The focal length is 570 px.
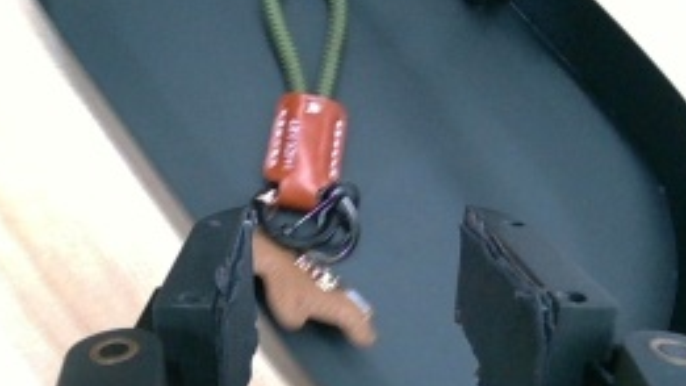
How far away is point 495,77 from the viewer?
0.221 m

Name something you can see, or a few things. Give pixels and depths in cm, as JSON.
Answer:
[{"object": "black oval tray", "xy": [595, 143], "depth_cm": 21.5}]

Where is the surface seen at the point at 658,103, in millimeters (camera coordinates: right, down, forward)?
(105, -30, 198)

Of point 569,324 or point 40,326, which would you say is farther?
point 40,326

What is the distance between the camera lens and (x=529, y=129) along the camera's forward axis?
0.215m

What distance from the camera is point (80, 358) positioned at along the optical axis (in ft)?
0.219

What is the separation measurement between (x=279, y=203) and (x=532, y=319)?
0.424 feet

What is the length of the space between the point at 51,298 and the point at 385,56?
0.147m

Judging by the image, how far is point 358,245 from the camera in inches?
7.77

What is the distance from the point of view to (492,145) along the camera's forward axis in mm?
212

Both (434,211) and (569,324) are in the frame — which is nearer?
(569,324)

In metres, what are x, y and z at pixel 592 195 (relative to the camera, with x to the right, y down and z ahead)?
(0.089, 0.001, 0.209)

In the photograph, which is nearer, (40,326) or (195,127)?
(40,326)

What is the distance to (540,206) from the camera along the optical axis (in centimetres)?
20.7

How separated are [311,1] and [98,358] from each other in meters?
0.185

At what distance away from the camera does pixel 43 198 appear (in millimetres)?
192

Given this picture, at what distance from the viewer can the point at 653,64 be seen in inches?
7.57
